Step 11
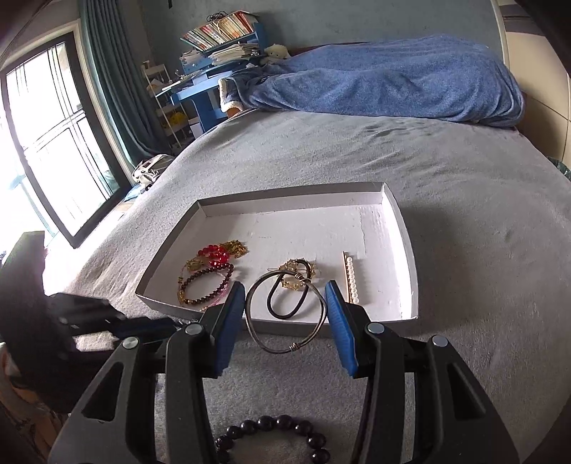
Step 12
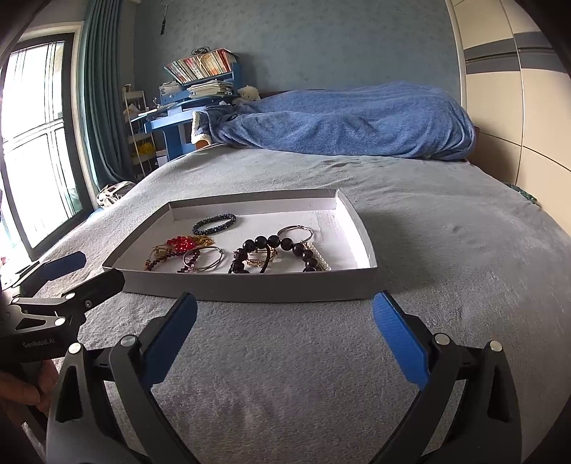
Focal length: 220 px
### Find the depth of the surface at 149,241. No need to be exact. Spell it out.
Twenty-nine centimetres

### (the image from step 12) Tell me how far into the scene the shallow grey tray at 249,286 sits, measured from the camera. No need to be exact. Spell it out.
Eighteen centimetres

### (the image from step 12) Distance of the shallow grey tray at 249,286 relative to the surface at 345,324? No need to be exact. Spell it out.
Nine centimetres

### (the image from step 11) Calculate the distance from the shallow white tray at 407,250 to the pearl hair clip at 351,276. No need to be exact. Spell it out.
Six centimetres

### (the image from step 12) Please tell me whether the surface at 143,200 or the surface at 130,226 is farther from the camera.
The surface at 143,200

